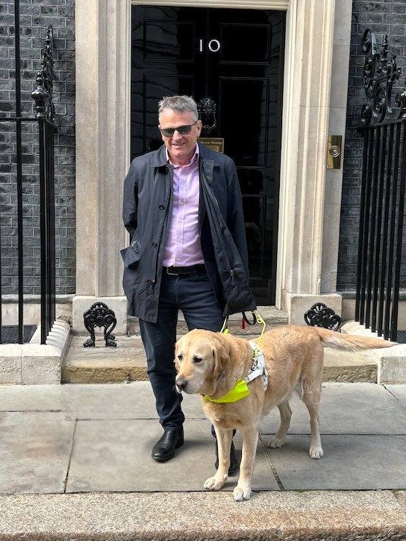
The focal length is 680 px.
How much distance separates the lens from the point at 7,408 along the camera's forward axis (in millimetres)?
4880

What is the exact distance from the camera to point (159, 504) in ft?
11.8

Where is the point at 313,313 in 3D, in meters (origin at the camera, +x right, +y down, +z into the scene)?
(1.02, 0.39, 6.28)

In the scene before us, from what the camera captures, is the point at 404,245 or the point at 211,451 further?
the point at 404,245

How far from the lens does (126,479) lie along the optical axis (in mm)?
3873

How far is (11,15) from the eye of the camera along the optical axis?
5.93 m

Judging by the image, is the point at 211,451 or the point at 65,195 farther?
the point at 65,195

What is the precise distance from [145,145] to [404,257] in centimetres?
269

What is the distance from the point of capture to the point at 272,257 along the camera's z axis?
671 cm

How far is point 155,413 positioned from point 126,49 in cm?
312

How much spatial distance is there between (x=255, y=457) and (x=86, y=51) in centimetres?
370

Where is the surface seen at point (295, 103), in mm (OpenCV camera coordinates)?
(843, -1516, 6183)

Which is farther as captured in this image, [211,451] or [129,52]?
[129,52]

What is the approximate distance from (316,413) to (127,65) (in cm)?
344

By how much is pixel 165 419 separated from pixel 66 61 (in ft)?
11.1

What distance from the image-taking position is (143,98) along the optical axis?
635 centimetres

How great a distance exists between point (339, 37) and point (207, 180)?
2.92 metres

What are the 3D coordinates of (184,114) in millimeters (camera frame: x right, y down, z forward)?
(-101, -861, 3762)

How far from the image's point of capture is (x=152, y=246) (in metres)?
3.93

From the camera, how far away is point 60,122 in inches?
238

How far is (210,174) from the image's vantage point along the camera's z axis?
12.8 ft
